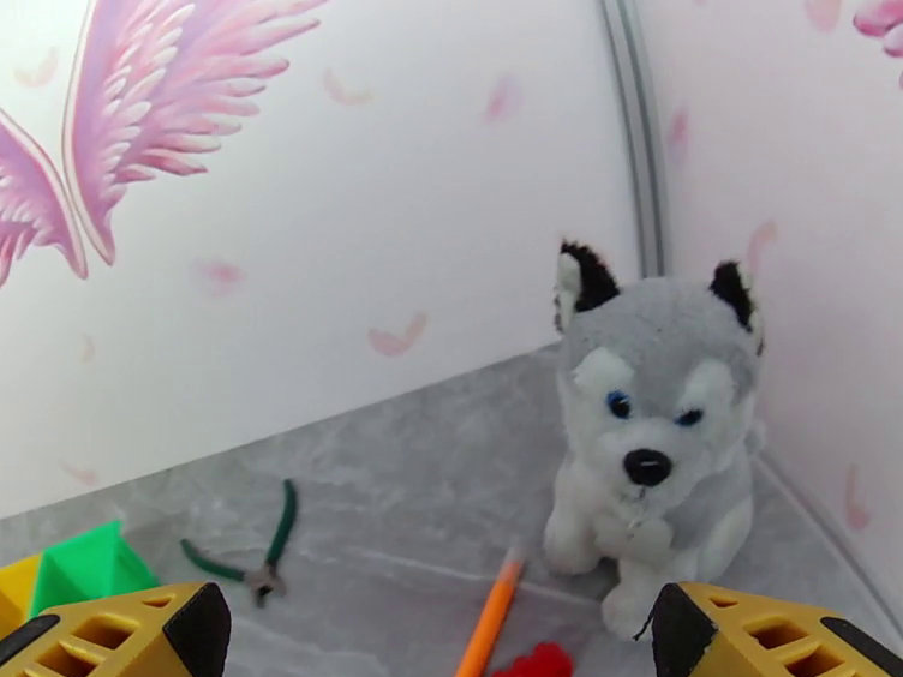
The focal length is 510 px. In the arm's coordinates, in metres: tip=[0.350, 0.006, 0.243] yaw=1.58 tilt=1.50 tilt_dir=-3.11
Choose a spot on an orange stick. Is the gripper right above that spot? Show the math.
Orange stick: at (484, 630)
Where the gripper would land: below the image
Offset right in the image ≈ -0.024 m
Offset up in the image ≈ 0.116 m
Image right, in the arm's axes = (cos(yaw), sin(yaw)) = (cos(1.58), sin(1.58)) = (-0.009, 1.000)
Image up, in the arm's axes = (-sin(yaw), cos(yaw)) = (-1.000, -0.009)
Move = offset right · image right + offset up · image up = -0.024 · (-0.009, 1.000) + 0.116 · (-1.000, -0.009) = (-0.116, -0.025) m
Target = tip + move = (0.350, 0.006) + (-0.116, -0.025) = (0.234, -0.019) m
Length of the move = √((-0.116)² + (-0.025)²) = 0.119 m
Lined up (within 0.02 m)? 0.119 ≥ 0.02, so no
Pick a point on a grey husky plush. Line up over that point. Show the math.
Grey husky plush: at (651, 444)
Where the gripper would land: below the image
Offset right in the image ≈ 0.078 m
Offset up in the image ≈ 0.106 m
Image right, in the arm's axes = (cos(yaw), sin(yaw)) = (cos(1.58), sin(1.58)) = (-0.009, 1.000)
Image up, in the arm's axes = (-sin(yaw), cos(yaw)) = (-1.000, -0.009)
Move = offset right · image right + offset up · image up = 0.078 · (-0.009, 1.000) + 0.106 · (-1.000, -0.009) = (-0.107, 0.077) m
Target = tip + move = (0.350, 0.006) + (-0.107, 0.077) = (0.243, 0.083) m
Length of the move = √((-0.107)² + 0.077²) = 0.132 m
Lined up before moving (within 0.02 m)? 0.132 ≥ 0.02, so no
